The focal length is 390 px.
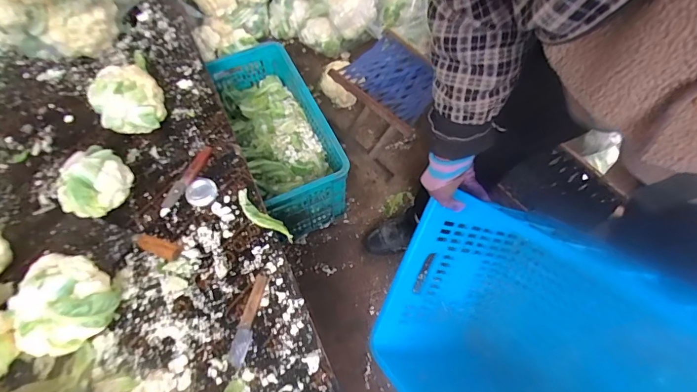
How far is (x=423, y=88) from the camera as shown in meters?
1.16

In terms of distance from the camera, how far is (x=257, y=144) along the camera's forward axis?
1.20m

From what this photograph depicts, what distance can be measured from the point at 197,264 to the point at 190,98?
0.49m

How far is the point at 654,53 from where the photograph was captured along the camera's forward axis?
22.1 cm

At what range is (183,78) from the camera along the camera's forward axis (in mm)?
1091

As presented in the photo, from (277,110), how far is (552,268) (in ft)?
2.92

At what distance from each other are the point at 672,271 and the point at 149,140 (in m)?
1.16

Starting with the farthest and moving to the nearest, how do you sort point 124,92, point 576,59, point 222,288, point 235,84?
point 235,84
point 124,92
point 222,288
point 576,59

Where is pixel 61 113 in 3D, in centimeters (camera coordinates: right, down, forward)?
(-77.9, -22.3, 107.0)

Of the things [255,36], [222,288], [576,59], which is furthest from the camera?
[255,36]

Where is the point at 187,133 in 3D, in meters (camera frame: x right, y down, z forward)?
(-0.404, -0.157, 0.989)

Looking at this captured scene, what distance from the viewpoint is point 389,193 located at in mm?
1311

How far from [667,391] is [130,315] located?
97.5cm

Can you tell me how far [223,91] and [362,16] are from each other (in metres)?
0.56

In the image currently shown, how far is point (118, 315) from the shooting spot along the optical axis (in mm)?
768

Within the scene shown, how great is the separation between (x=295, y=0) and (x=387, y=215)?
0.99 metres

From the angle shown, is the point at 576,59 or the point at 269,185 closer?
the point at 576,59

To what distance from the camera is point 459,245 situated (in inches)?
30.10

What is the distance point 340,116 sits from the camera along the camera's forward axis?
147.3 centimetres

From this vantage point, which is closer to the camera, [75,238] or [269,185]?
[75,238]

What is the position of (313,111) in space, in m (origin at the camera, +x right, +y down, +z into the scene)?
(-0.107, -0.261, 1.215)

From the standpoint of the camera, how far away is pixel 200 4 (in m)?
1.59

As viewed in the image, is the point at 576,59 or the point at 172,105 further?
the point at 172,105
